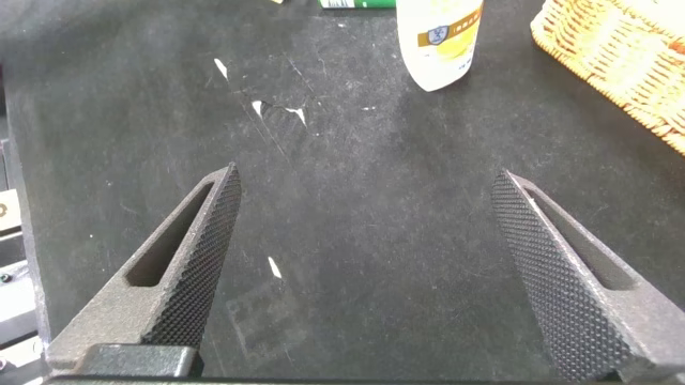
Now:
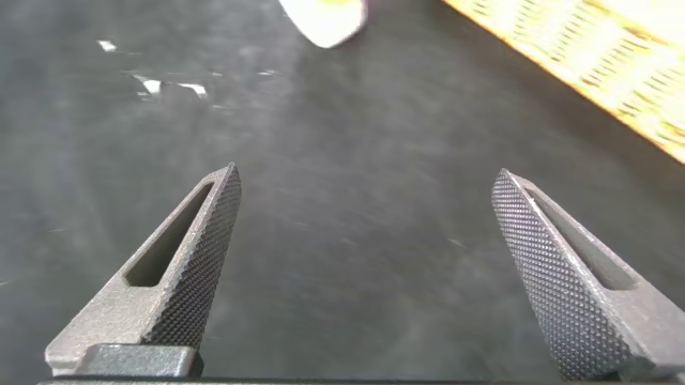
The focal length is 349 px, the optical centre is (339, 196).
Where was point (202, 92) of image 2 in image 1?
[306, 119]
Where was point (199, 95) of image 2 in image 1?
[303, 121]
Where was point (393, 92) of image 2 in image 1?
[496, 142]
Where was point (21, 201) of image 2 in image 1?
[131, 198]
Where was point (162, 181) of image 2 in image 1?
[258, 198]
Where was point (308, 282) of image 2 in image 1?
[391, 322]
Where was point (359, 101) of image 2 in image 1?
[459, 147]
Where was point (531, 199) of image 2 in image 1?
on the gripper
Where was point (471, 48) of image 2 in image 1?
[584, 108]
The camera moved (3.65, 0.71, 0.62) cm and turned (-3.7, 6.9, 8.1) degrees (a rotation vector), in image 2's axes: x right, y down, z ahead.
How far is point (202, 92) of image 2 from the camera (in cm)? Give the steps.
In image 1: (306, 119)
Lens distortion: small
With the camera's turn undone = (306, 119) rotated by (3.7, -6.9, -8.1) degrees = (249, 102)
Disparity in x = 249 − 202 = 47 px
Pixels from centre = 249 − 339 = -90 px
Depth = (focal length × move right − pixels from centre × move ahead) ÷ disparity = (349 × 3.65 − (-90) × 0.62) ÷ 47 = (1273.85 − (-55.8)) ÷ 47 = 1329.65 ÷ 47 = 28.3 cm
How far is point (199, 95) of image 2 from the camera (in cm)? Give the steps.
In image 1: (303, 121)
Lens distortion: small
With the camera's turn undone = (303, 121) rotated by (3.7, -6.9, -8.1) degrees = (247, 104)
Disparity in x = 247 − 199 = 48 px
Pixels from centre = 247 − 339 = -92 px
Depth = (focal length × move right − pixels from centre × move ahead) ÷ disparity = (349 × 3.65 − (-92) × 0.62) ÷ 48 = (1273.85 − (-57.04)) ÷ 48 = 1330.89 ÷ 48 = 27.7 cm
